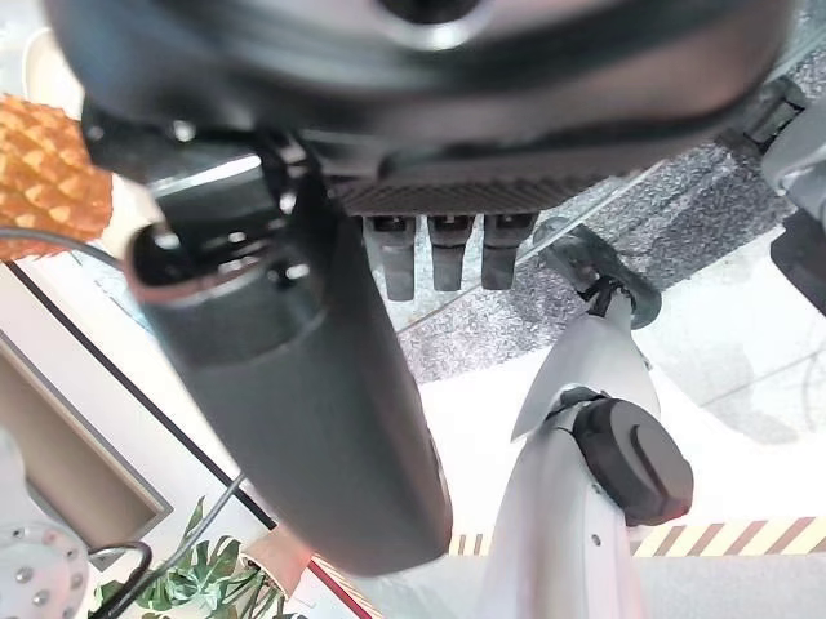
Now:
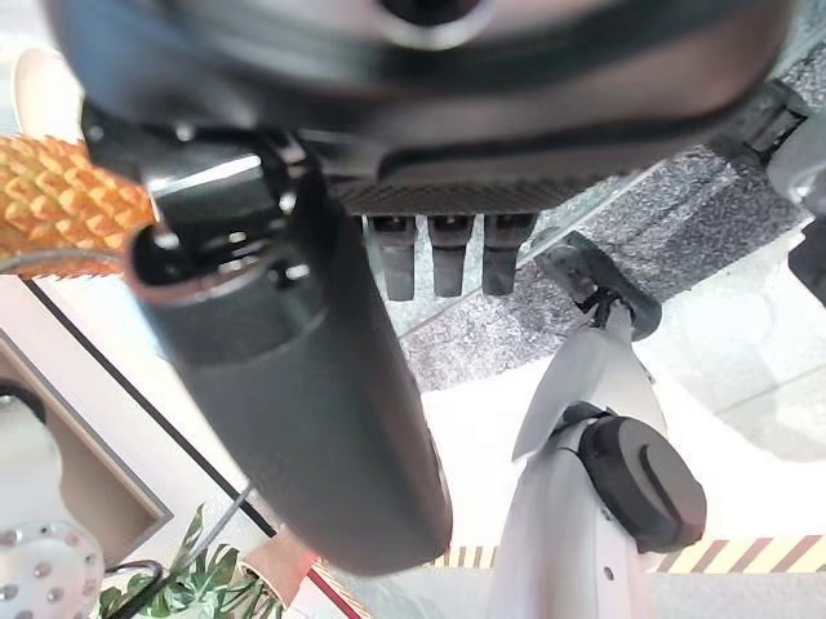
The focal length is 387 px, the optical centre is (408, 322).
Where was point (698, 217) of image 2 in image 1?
[699, 206]
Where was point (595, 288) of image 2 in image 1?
[597, 276]
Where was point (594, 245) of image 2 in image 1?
[596, 235]
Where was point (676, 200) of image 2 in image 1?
[678, 190]
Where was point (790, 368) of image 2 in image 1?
[786, 354]
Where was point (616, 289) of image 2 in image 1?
[617, 278]
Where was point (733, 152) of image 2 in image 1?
[734, 143]
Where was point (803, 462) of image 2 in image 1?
[797, 446]
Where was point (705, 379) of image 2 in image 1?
[703, 367]
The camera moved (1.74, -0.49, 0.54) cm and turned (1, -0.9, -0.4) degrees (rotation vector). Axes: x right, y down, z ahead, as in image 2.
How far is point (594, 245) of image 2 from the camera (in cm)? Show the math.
Match in image 1: (596, 235)
Lens distortion: small
Without the rotation = (596, 235) rotated by (-1, 0.9, 0.4) degrees = (603, 243)
Disparity in x = 603 - 594 = 9 px, too small to triangulate
Depth ~ 66.3 cm
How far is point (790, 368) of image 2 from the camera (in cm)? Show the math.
Match in image 1: (786, 354)
Lens distortion: small
Without the rotation = (786, 354) rotated by (-1, 0.9, 0.4) degrees = (798, 364)
Disparity in x = 798 - 790 = 8 px, too small to triangulate
Depth ~ 60.4 cm
